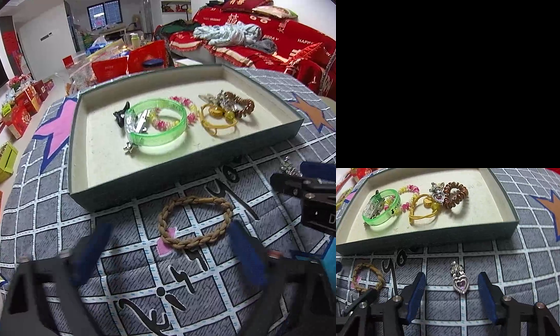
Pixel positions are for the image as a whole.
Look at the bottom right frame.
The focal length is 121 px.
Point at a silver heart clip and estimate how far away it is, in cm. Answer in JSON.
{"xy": [460, 279], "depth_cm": 12.5}
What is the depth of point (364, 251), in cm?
14.8
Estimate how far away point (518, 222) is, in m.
0.12
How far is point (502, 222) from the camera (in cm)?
11.5
